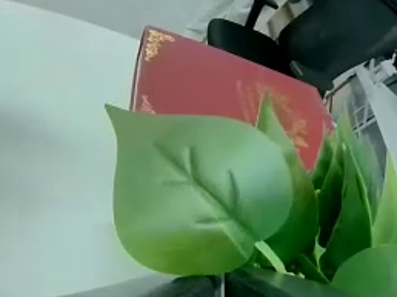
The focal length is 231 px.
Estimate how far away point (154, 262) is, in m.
0.094
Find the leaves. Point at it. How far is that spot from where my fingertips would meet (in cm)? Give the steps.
Where the fingertips would meet: pixel (205, 260), depth ≈ 10.7 cm
Leaves: pixel (206, 187), depth ≈ 9.3 cm
Ahead = object depth − fingertip depth = 9.3 − 10.7 = -1.4 cm
Right of the fingertips ≈ 0.2 cm
Down from the fingertips ≈ -3.9 cm
Distance = √(ahead² + right² + down²) = √((-1.4)² + 0.2² + (-3.9)²) = 4.1 cm
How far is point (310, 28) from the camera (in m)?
1.034
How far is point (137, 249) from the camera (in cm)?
9.1
